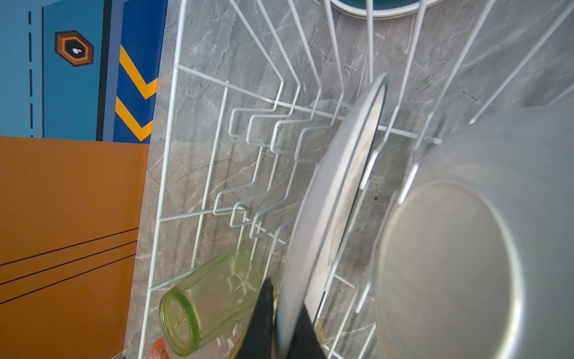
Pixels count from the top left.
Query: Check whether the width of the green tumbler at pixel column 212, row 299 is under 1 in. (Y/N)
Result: N
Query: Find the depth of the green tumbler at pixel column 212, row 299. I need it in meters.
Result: Approximately 0.213 m
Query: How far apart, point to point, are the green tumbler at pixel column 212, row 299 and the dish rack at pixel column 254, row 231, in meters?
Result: Approximately 0.099 m
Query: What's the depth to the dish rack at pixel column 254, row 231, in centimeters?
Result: Approximately 29.3 cm
